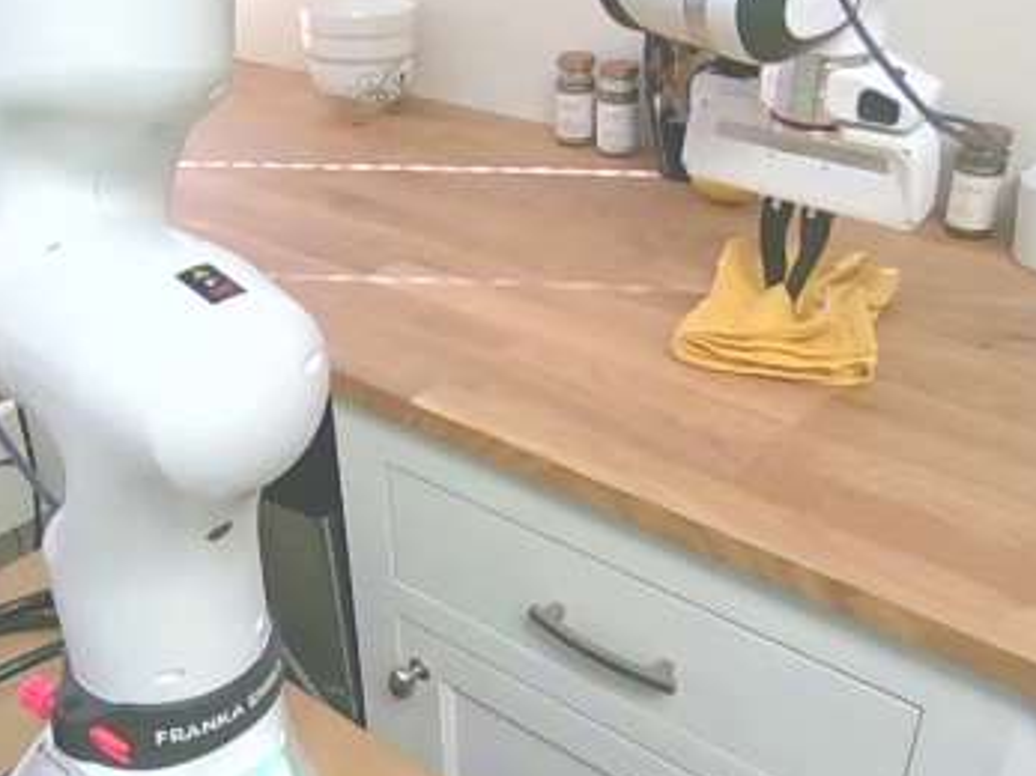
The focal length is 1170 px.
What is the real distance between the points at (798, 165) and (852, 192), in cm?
4.7
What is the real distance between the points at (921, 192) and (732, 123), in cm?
15.6
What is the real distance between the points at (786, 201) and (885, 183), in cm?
8.5
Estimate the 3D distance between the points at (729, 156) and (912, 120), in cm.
15.2
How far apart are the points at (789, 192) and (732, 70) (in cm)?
10.5
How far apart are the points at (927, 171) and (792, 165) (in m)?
0.10
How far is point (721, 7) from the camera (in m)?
0.76
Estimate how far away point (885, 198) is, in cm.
87.9
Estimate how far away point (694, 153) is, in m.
0.96
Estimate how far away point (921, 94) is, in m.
0.84
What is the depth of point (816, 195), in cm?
91.1
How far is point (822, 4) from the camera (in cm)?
76.8
